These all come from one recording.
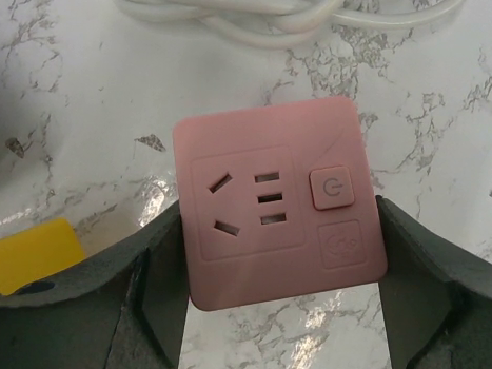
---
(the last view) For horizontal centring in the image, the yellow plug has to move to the right.
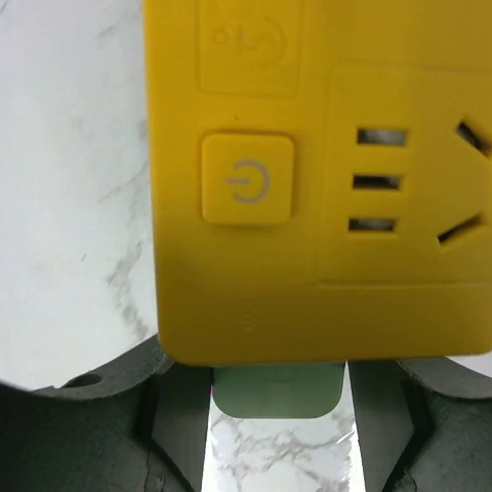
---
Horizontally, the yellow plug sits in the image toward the right.
